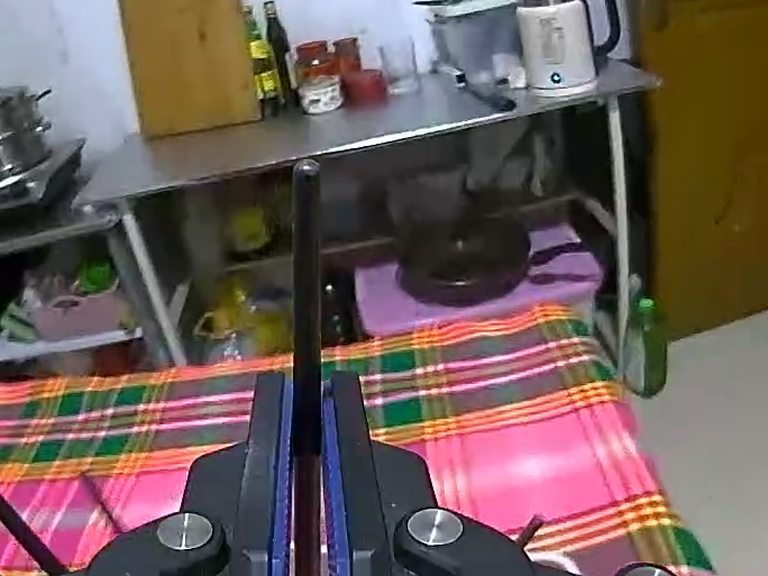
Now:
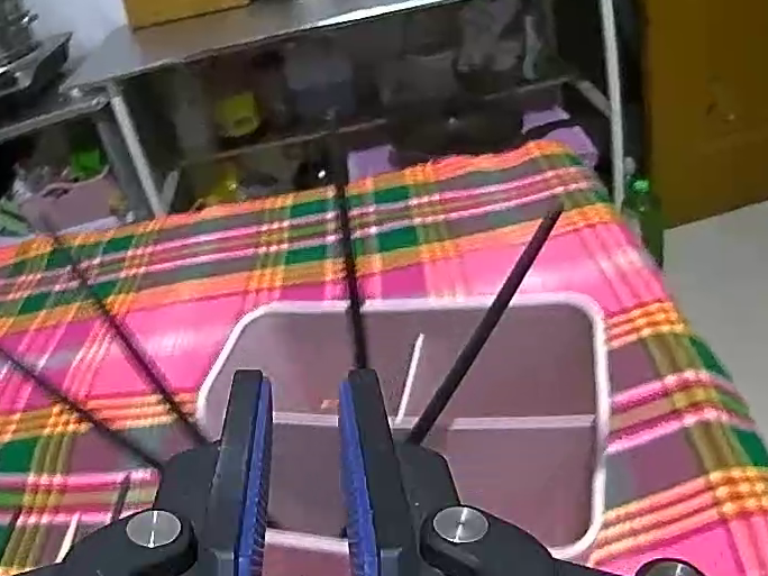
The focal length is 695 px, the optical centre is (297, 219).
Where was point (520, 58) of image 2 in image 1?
[528, 177]
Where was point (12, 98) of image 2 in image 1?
[25, 208]
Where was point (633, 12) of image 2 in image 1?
[642, 126]
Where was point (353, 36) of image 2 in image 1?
[363, 158]
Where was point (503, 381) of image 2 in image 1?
out of view
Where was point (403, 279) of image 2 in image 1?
hidden
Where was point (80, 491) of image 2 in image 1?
out of view
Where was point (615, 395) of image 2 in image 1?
out of view
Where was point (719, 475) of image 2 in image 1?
out of view
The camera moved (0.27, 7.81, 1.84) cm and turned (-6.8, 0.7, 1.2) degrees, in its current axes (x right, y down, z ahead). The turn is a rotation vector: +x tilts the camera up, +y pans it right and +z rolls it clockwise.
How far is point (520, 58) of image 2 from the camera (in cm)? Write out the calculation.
In image 1: (528, 177)
Lens distortion: too large to triangulate
Estimated depth ~ 153.3 cm
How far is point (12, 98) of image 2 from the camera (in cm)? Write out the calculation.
In image 1: (25, 208)
Lens distortion: too large to triangulate
Estimated depth ~ 132.9 cm
